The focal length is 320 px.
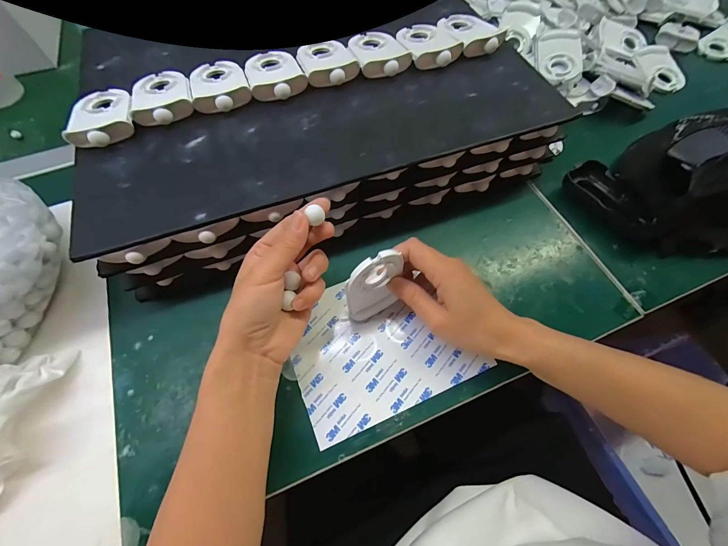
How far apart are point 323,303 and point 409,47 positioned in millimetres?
305

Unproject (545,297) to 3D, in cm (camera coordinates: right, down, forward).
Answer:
(18.6, 2.5, 32.6)

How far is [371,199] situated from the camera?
1.107 ft

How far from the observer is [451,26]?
393 millimetres

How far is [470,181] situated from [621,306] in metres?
0.20

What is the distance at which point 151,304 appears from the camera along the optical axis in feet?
1.09

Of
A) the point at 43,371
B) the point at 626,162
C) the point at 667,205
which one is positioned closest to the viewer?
the point at 43,371

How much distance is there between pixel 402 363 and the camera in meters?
0.30

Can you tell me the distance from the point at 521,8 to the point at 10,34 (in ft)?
2.54

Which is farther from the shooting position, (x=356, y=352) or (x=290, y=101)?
(x=290, y=101)

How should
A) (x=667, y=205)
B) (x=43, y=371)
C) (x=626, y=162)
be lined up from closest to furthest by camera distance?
1. (x=43, y=371)
2. (x=667, y=205)
3. (x=626, y=162)

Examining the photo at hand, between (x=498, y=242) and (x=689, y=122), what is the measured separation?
0.23 metres

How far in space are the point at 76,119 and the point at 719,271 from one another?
685 mm

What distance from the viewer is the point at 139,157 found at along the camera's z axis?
0.31 metres

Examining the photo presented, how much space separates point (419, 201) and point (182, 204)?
0.24m

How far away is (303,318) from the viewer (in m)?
0.27

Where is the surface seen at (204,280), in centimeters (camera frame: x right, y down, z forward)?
(-17.4, 0.9, 34.7)

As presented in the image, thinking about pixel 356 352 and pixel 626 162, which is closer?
pixel 356 352

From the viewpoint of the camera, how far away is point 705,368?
3.020 feet

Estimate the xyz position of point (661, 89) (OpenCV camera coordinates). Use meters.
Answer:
(0.466, -0.288, 0.499)

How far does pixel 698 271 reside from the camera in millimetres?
334

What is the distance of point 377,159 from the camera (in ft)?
0.99

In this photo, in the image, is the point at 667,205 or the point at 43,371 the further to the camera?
the point at 667,205
